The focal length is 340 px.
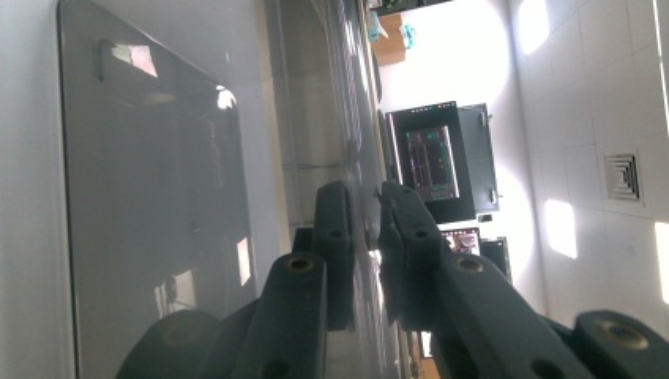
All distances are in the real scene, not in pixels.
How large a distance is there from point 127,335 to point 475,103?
413.3 centimetres

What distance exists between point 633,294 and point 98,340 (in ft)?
11.446

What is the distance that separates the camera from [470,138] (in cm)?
378.3

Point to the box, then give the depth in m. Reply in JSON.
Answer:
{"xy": [158, 182], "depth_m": 0.192}

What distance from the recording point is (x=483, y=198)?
150.06 inches

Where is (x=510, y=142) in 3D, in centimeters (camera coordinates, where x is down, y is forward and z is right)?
(-50.7, 377.4, 195.2)

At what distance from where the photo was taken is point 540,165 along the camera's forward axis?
360.0 cm

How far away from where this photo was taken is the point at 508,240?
382.2cm

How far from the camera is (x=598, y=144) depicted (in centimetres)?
272.4

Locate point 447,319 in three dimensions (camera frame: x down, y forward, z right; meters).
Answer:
(0.025, 0.064, 0.021)

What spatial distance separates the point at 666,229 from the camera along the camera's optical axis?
2239 mm

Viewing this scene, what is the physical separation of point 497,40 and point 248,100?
4.195 m

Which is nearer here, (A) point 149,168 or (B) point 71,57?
(B) point 71,57

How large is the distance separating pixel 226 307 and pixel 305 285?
204 millimetres

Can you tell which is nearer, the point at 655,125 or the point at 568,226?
the point at 655,125

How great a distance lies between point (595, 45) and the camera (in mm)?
2609

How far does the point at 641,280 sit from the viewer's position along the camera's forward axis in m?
2.488

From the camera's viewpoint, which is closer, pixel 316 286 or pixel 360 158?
pixel 316 286
